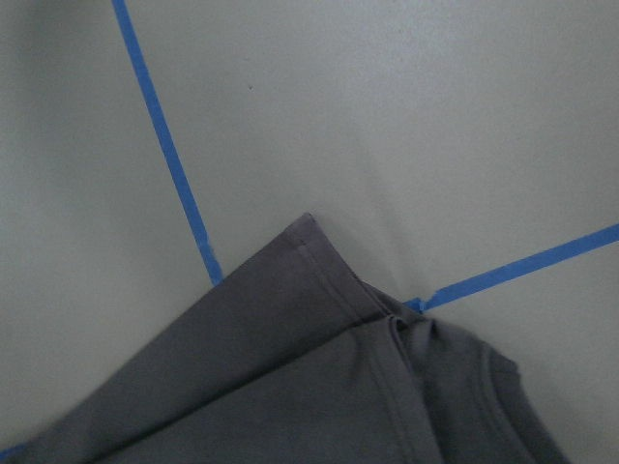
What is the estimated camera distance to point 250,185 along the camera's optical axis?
32.1cm

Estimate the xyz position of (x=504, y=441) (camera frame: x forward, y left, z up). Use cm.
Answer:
(27.8, -12.1, -13.2)

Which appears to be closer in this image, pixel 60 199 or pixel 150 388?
pixel 150 388

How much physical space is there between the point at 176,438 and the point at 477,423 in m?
0.200

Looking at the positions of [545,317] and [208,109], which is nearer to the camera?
[545,317]

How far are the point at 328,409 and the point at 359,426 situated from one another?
23 millimetres

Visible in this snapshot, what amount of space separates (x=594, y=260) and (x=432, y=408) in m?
0.138

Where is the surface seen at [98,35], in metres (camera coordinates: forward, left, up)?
(0.349, 0.166, 0.153)

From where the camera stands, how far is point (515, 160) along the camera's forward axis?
0.292 metres

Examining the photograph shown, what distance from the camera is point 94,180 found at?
1.123 ft

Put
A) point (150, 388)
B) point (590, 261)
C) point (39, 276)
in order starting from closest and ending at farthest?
1. point (590, 261)
2. point (150, 388)
3. point (39, 276)

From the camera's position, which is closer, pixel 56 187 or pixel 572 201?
pixel 572 201

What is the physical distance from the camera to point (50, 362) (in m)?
0.339

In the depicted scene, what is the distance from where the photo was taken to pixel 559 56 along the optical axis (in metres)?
0.291

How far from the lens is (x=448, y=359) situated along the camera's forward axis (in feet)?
0.936

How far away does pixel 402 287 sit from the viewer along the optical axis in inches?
11.80

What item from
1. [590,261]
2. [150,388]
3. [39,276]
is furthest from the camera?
[39,276]

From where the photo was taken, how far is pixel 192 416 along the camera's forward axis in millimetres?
308

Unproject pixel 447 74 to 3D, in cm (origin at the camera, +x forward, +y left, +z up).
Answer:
(30.3, -9.2, 10.5)

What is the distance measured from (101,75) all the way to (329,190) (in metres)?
0.201

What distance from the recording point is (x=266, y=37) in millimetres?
325

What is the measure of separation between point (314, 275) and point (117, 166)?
0.570ft

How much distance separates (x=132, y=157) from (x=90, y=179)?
0.124 feet
